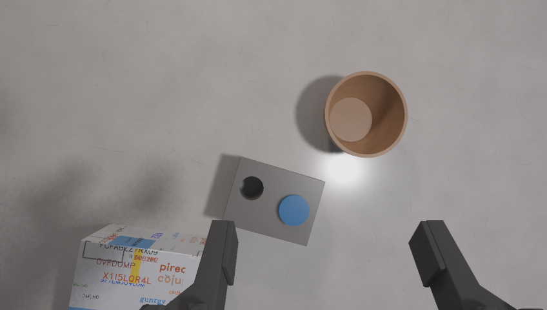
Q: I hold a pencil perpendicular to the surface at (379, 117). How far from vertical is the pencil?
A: 63 degrees.
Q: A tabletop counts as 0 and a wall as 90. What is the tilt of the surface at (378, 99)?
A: 67 degrees.
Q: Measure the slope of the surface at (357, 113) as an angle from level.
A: 0 degrees.
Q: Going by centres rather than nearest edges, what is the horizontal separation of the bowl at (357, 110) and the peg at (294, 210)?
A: 15.1 cm.
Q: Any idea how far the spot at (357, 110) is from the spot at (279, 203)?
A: 17.9 cm.
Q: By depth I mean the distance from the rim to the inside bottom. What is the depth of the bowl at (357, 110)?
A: 5.3 cm.
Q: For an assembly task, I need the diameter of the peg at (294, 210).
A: 3.8 cm.
